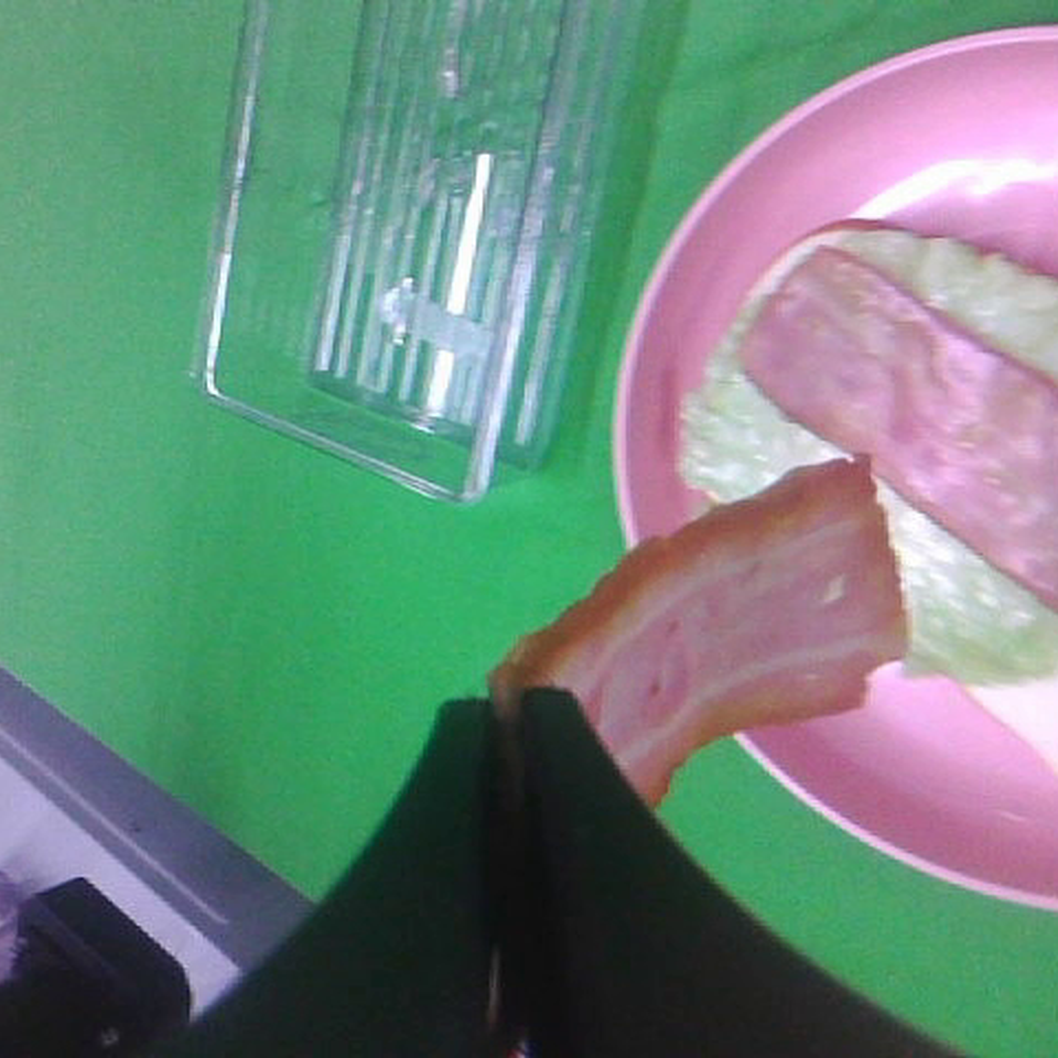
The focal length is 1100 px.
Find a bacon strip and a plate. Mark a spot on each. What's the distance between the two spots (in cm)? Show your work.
Bacon strip: pixel (966, 430), depth ≈ 26.5 cm
Plate: pixel (1041, 144), depth ≈ 27.5 cm
Difference in the image plane ≈ 7.5 cm
Depth difference = 27.5 - 26.5 = 1.0 cm
Total distance = √(difference in the image plane² + depth difference²) = √(7.5² + 1.0²) = 7.6 cm
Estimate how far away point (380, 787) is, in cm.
43.4
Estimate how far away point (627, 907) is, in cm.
7.7
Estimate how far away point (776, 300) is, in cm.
28.8
